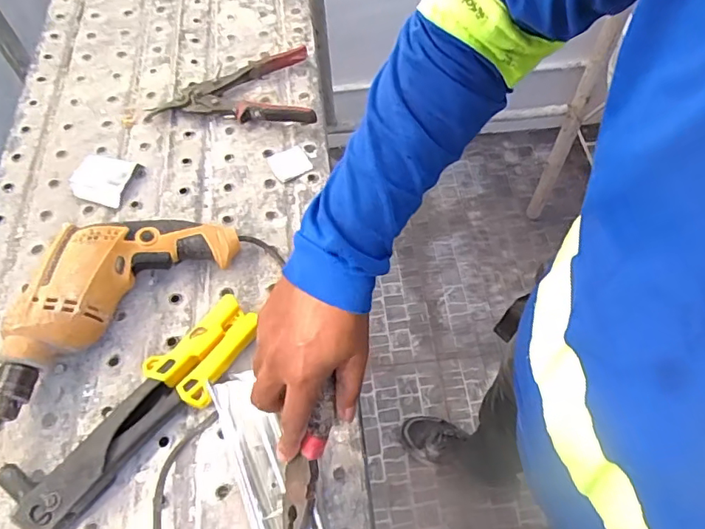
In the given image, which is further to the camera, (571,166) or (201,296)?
(571,166)

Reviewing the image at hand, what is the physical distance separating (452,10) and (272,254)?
0.33m

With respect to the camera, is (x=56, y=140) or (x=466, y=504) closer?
(x=56, y=140)

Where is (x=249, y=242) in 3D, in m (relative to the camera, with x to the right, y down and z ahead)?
(-0.115, -0.024, 0.588)

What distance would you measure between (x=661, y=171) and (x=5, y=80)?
1279 millimetres

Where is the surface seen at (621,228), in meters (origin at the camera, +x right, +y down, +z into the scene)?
(0.133, -0.018, 0.250)

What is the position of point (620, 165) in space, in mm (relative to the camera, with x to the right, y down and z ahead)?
(132, -48, 249)

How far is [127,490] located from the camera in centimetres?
45.8

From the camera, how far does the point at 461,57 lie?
348mm

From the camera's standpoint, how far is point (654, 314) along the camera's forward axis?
0.24 m

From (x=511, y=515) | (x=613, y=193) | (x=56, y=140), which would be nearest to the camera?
(x=613, y=193)

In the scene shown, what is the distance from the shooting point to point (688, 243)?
0.21 m

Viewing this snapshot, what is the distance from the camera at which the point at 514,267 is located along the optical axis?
1568mm

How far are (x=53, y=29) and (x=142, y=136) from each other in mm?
284

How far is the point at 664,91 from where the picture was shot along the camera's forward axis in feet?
0.74

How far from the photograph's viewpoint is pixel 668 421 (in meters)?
0.23

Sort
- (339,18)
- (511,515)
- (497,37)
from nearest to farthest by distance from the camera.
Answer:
(497,37)
(511,515)
(339,18)

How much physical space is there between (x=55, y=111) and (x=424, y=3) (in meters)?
0.58

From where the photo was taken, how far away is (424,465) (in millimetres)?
1306

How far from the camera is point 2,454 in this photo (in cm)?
49.1

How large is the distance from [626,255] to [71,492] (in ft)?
1.49

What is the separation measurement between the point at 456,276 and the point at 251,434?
3.889 ft

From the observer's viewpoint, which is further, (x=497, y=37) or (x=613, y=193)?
(x=497, y=37)
